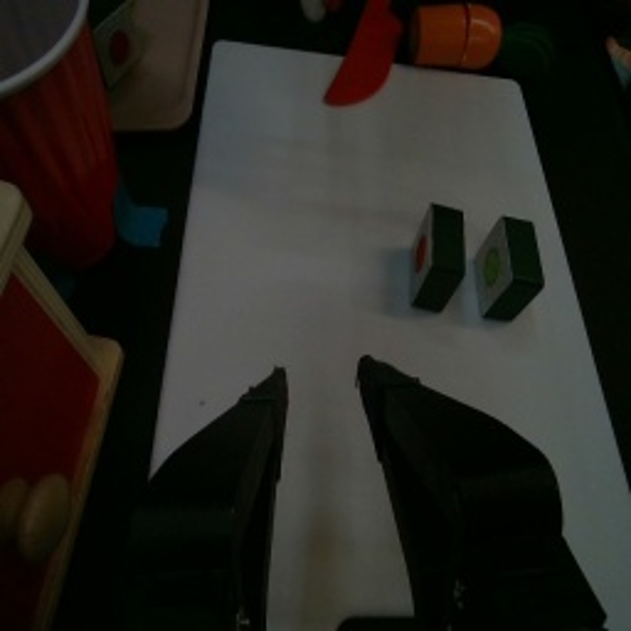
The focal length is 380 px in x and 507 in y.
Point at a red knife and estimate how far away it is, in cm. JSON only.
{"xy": [363, 57], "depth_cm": 32.8}
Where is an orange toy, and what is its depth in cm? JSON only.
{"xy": [454, 33], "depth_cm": 31.7}
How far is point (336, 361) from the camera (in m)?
0.227
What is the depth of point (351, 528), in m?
0.194
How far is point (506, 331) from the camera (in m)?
0.246
